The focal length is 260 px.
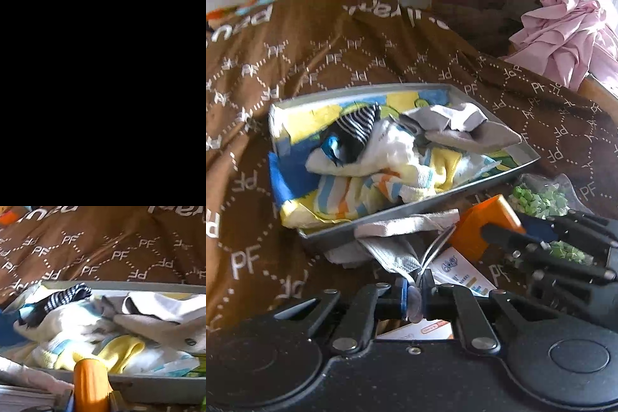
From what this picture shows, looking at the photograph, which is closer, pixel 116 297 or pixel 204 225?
pixel 116 297

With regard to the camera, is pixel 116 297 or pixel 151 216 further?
pixel 151 216

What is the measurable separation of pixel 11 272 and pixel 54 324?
0.315m

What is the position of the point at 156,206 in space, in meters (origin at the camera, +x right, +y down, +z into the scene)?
(0.133, -0.256, 0.623)

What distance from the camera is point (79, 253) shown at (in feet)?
1.841

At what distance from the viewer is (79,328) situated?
0.806 feet

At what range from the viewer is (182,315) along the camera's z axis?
27.0cm

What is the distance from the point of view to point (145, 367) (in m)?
0.234

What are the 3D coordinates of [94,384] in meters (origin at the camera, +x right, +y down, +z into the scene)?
(-0.004, 0.038, 0.130)

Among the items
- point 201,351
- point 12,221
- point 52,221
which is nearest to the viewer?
point 201,351

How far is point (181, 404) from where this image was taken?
224 mm

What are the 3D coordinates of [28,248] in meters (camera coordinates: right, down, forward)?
(-0.168, -0.139, 0.578)

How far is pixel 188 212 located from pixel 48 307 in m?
0.475

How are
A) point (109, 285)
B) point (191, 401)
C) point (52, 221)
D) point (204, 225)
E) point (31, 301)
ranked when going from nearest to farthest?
point (191, 401)
point (31, 301)
point (109, 285)
point (204, 225)
point (52, 221)

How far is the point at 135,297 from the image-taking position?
0.247 m

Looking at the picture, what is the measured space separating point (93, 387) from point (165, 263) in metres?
0.435

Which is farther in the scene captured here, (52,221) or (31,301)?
(52,221)

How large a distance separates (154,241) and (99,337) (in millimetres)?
377

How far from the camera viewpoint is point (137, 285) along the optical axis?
1.446ft

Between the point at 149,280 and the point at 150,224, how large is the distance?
0.176 meters

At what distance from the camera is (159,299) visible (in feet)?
0.902

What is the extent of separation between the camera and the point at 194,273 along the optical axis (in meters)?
0.485

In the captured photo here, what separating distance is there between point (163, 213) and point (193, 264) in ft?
0.591
